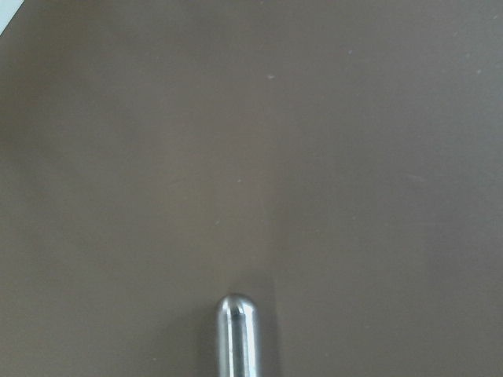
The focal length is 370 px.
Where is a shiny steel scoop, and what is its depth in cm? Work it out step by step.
Position in the image: (238, 349)
Edges: (217, 336), (258, 334)
Size in the image = √((258 - 217)² + (336 - 334)²) = 41 px
Actual size ≈ 2.2 cm
Depth = focal length · actual size / size in the image = 370 · 2.2 / 41 = 19.9 cm
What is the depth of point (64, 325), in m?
0.212
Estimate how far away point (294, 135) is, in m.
0.219
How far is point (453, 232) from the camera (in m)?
0.211
